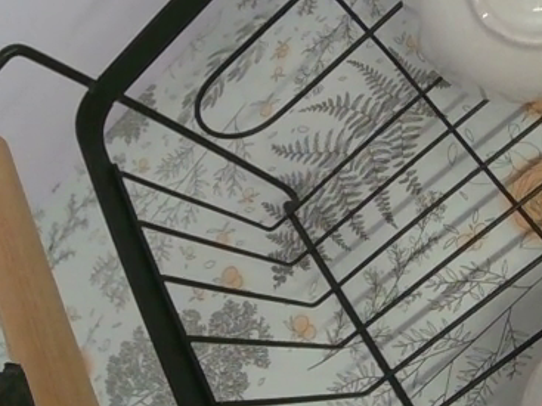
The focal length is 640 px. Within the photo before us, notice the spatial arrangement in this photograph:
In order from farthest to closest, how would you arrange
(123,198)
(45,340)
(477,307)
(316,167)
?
1. (316,167)
2. (477,307)
3. (123,198)
4. (45,340)

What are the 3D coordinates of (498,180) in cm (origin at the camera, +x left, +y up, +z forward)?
(-11.9, 1.2, 32.6)

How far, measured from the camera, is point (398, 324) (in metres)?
0.338

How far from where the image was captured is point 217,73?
1.340 feet

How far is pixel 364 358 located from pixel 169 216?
17.2 centimetres

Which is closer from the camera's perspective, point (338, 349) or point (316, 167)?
point (338, 349)

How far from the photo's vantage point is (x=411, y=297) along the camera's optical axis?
1.108ft

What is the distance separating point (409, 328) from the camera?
13.17 inches

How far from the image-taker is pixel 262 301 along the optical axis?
38.7cm

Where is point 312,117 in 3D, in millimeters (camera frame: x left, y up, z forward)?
(-26, 54, 398)

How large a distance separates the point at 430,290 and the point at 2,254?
210 mm

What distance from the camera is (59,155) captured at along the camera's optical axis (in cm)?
49.0

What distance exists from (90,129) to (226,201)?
0.159 metres

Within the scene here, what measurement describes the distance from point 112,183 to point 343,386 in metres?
0.170

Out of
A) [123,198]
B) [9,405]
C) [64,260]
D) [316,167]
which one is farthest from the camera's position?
[64,260]

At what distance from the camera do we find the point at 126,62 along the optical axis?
27.2cm

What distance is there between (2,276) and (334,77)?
0.246 metres

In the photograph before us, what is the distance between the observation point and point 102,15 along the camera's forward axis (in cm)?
41.4

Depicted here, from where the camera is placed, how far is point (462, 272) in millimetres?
325

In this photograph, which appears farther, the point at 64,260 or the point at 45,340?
the point at 64,260

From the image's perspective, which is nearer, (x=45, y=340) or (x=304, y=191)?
(x=45, y=340)

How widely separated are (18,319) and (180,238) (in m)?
0.233

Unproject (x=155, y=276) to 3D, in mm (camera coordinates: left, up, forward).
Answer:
(42, -27, 242)
